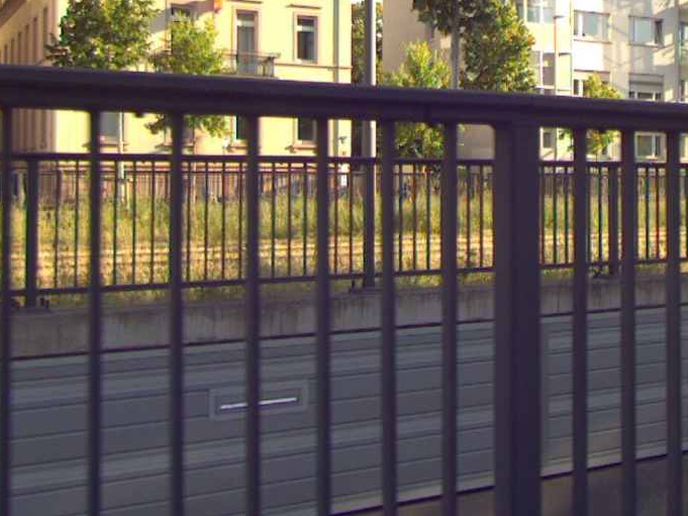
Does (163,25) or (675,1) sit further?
(675,1)

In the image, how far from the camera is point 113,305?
22.3ft

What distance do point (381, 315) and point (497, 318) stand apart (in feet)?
3.40

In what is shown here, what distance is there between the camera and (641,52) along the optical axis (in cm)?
5266

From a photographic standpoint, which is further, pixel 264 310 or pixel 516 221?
pixel 264 310

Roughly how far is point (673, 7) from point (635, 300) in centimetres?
4948

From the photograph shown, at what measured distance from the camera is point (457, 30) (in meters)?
9.70

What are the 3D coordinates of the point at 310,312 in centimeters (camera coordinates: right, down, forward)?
(-23, 37, 739)

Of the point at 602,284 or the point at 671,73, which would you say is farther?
the point at 671,73

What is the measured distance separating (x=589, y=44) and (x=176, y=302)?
47568mm

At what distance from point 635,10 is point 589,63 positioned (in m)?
9.90

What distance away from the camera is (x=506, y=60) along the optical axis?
83.6 feet

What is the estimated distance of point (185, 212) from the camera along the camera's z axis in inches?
764

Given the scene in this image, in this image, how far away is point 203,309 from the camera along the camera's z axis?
7.02 metres

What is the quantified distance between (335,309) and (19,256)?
413cm

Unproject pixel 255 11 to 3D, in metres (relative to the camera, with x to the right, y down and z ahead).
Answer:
(-3.86, -10.32, 43.08)

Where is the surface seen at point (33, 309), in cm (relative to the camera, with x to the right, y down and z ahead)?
(-195, 30, 654)

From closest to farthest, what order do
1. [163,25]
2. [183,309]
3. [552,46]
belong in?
[183,309]
[163,25]
[552,46]

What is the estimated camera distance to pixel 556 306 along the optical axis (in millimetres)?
8375

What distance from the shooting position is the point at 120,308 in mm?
6804

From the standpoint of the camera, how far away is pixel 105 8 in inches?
835

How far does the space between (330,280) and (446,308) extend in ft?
3.13

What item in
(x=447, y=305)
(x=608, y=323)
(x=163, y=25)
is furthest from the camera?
(x=163, y=25)
